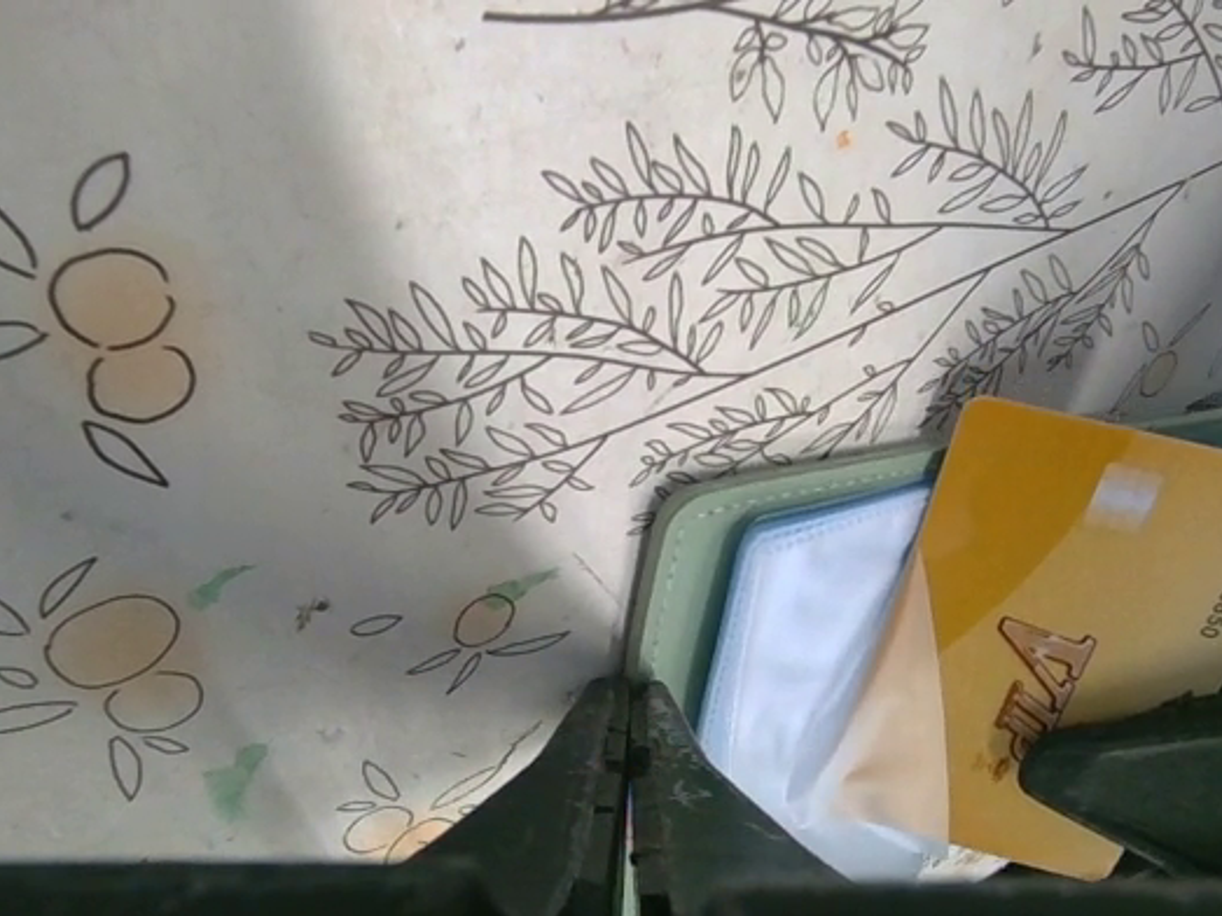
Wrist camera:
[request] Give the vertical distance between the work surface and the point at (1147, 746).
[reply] Around 1.7 in
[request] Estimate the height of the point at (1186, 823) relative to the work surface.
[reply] Around 2.0 in
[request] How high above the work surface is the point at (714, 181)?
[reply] Around 0.0 in
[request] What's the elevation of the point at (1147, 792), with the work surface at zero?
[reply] Around 1.8 in
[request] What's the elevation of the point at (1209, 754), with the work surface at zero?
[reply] Around 1.9 in
